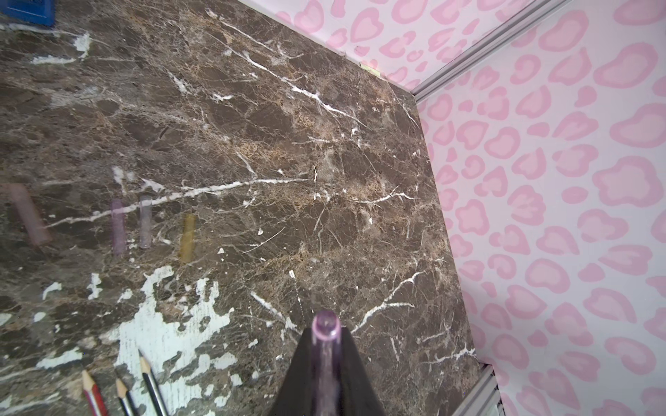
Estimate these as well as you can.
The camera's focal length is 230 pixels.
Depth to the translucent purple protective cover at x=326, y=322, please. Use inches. 3.5 inches
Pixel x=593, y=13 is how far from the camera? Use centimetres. 45.9 centimetres
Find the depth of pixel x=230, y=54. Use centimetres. 33.7 centimetres
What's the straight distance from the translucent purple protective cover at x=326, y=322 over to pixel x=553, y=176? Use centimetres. 66.0 centimetres
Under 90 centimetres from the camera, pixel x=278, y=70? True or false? true
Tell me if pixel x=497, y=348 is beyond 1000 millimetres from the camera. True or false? false
